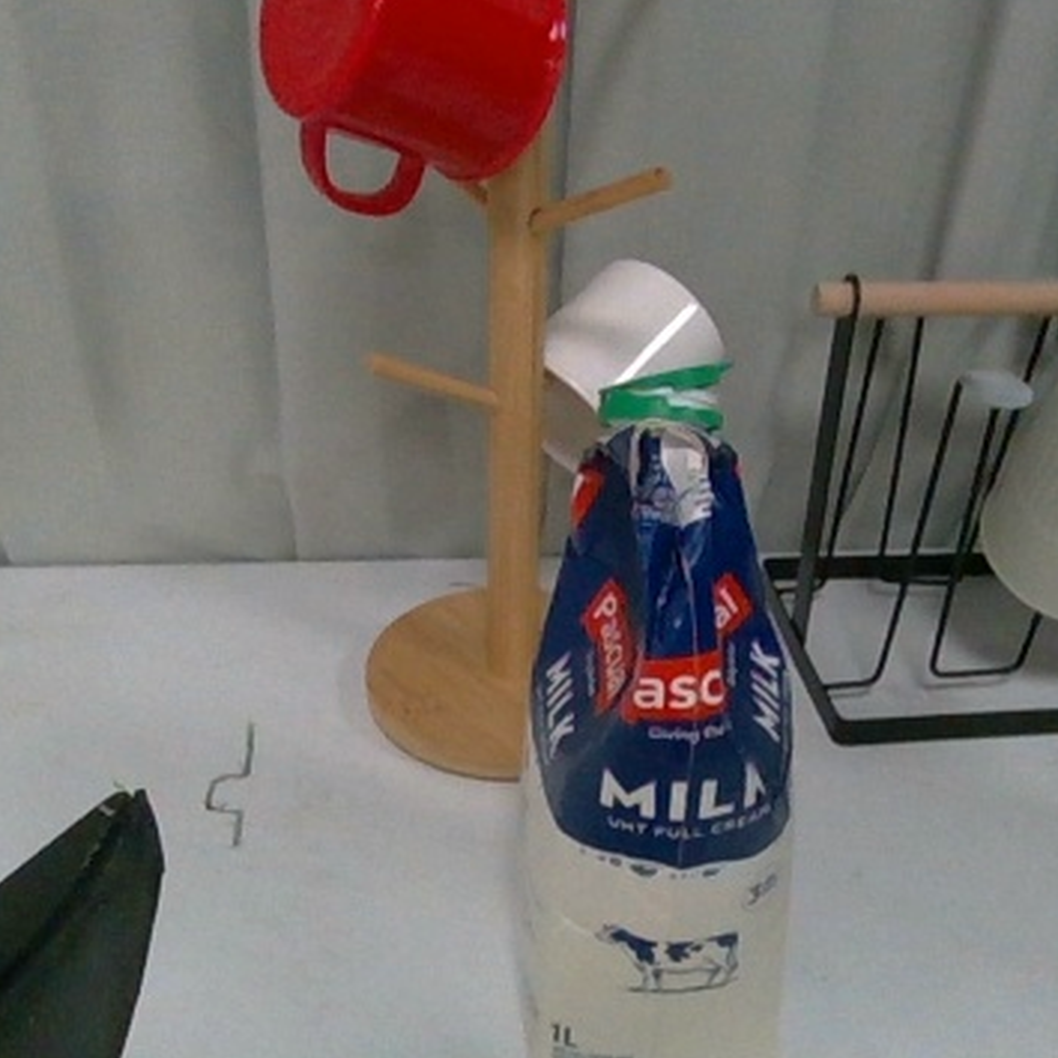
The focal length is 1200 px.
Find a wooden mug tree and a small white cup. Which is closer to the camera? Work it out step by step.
Wooden mug tree: at (446, 670), depth ~ 51.9 cm
Small white cup: at (632, 324), depth ~ 46.4 cm
Compare the depths: 46.4 < 51.9
Closer to the camera: small white cup
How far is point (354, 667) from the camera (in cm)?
54.3
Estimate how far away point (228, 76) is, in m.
0.471
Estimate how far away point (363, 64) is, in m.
0.335
